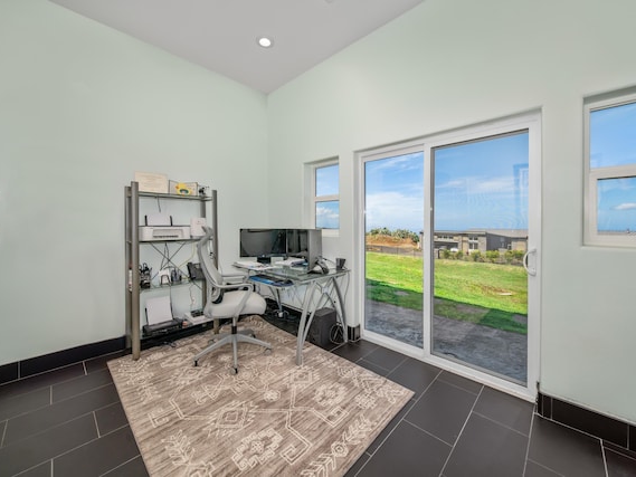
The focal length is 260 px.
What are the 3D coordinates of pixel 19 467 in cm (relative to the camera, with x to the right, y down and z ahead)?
(-163, 125, 142)

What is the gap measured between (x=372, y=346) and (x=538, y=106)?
251cm

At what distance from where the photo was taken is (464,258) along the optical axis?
2.38 metres

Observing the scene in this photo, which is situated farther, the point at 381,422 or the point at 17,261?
the point at 17,261

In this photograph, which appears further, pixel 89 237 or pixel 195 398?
pixel 89 237

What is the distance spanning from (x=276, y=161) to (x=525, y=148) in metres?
2.91

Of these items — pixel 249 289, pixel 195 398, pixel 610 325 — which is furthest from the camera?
pixel 249 289

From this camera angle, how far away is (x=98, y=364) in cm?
247

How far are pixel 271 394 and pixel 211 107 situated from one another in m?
3.38

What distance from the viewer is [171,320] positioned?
2985 mm

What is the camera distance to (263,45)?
2.90 metres

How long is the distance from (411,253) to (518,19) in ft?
6.39

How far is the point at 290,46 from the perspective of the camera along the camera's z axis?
2.92 meters

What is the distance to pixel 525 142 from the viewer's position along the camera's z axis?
2.05 metres

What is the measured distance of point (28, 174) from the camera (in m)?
2.27

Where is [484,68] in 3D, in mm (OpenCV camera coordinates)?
(1299, -1325, 2079)

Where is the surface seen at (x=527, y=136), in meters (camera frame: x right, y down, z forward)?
(1.60, -0.78, 2.04)

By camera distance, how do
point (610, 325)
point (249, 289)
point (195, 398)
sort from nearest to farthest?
1. point (610, 325)
2. point (195, 398)
3. point (249, 289)

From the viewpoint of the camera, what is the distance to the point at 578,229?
1719 millimetres

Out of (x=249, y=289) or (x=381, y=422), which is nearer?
(x=381, y=422)

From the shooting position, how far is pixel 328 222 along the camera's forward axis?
11.5 ft

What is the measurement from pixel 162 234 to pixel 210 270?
773mm

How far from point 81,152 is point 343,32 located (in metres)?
2.87
